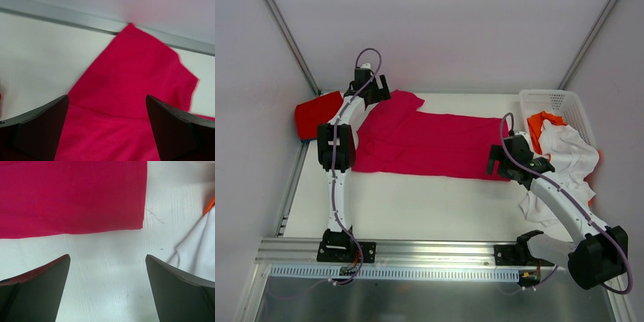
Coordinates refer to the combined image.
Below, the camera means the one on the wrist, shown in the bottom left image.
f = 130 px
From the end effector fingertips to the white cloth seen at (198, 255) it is 7.4 inches.
